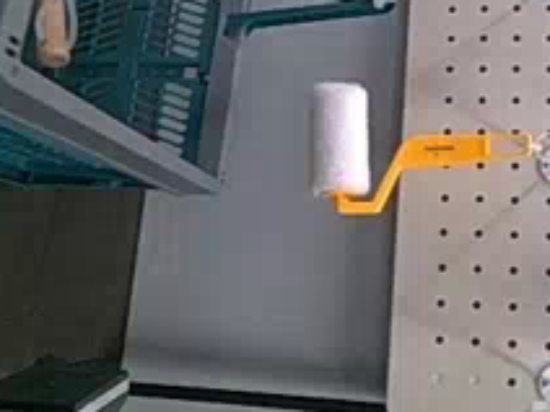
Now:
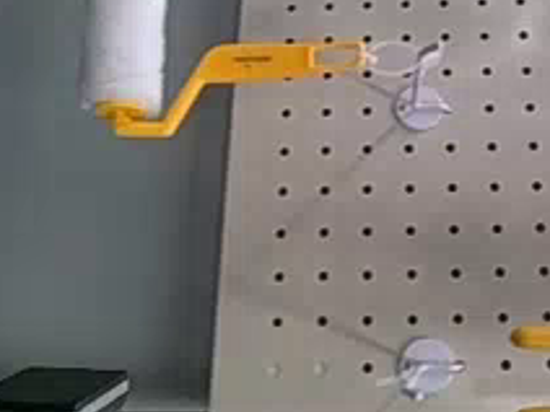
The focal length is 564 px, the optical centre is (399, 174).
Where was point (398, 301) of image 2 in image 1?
[538, 330]
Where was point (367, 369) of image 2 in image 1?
[511, 383]
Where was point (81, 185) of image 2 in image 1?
[271, 209]
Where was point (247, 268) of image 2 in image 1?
[415, 294]
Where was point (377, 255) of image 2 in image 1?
[521, 291]
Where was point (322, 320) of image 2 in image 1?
[476, 340]
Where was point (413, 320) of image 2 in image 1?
out of view
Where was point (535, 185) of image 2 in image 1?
out of view
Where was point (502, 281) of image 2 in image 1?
out of view
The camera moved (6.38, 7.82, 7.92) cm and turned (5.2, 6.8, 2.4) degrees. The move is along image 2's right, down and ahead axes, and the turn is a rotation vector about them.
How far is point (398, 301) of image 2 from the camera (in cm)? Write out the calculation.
Match in image 1: (538, 330)
Lens distortion: small
Corrected for the turn = (538, 330) rotated by (-5.2, -6.8, -2.4) degrees = (479, 378)
Shift in x = 479 - 398 = 81 px
Pixels from centre = 479 - 399 = 80 px
Depth = (focal length * move right - pixels from centre * move ahead) / shift = (564 * 6.38 - 80 * 7.92) / 81 = (3598.32 - 633.6) / 81 = 2964.72 / 81 = 36.6 cm
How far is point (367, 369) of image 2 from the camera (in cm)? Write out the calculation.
Match in image 1: (511, 383)
Lens distortion: small
Corrected for the turn = (511, 383) rotated by (-5.2, -6.8, -2.4) degrees = (455, 435)
Shift in x = 455 - 367 = 88 px
Pixels from centre = 455 - 399 = 56 px
Depth = (focal length * move right - pixels from centre * move ahead) / shift = (564 * 6.38 - 56 * 7.92) / 88 = (3598.32 - 443.52) / 88 = 3154.8 / 88 = 35.9 cm
